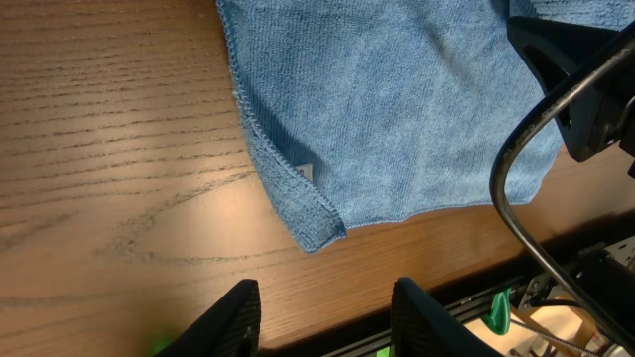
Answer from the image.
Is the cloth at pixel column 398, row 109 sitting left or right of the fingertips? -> right
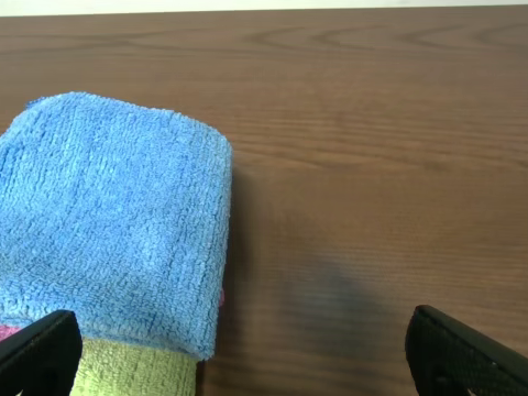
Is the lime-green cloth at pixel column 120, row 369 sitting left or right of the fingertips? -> left
